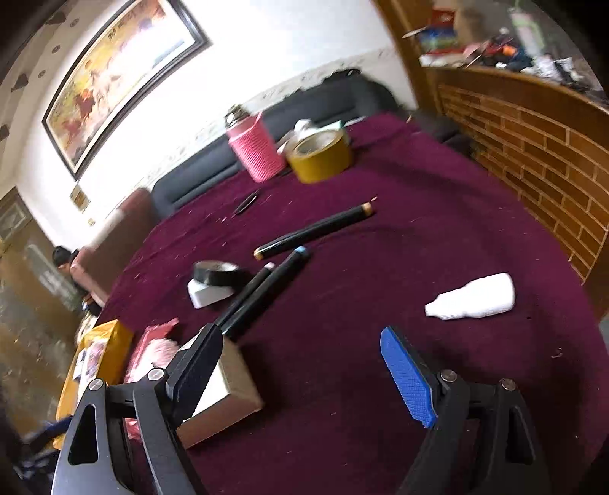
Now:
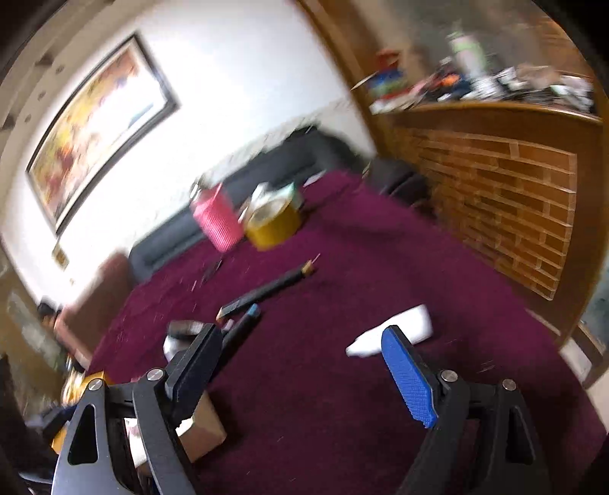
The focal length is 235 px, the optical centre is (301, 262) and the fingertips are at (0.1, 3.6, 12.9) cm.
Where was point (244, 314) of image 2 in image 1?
[288, 256]
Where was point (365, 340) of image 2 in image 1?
[447, 301]
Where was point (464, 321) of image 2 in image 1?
[542, 298]
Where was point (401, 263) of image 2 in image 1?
[475, 219]
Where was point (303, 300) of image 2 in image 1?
[361, 244]
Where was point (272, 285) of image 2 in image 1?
[321, 225]
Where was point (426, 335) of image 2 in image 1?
[508, 307]
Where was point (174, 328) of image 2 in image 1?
[203, 268]
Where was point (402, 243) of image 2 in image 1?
[473, 197]
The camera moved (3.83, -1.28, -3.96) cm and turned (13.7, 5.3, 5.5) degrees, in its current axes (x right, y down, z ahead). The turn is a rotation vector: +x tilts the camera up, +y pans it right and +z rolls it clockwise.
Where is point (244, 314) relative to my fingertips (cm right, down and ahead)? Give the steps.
Same point in image 1: (288, 256)
Lens distortion: too large to triangulate
Estimated depth ≈ 28.4 cm
Right of the camera ≈ -7.1 cm
Down from the camera ≈ 6.5 cm
Offset = (right, down, depth) - fingertips = (-7.1, 6.5, 28.4) - (0.1, 3.6, 12.9) = (-7.2, 2.9, 15.5) cm
Would closing now pinch that exact spot? no
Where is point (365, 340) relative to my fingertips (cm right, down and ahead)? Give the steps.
Same point in image 1: (447, 301)
Lens distortion: too large to triangulate
Estimated depth ≈ 18.0 cm
Right of the camera ≈ 5.3 cm
Down from the camera ≈ 6.4 cm
Offset = (right, down, depth) - fingertips = (5.3, 6.4, 18.0) - (0.1, 3.6, 12.9) = (5.2, 2.8, 5.1) cm
Would closing now pinch that exact spot? no
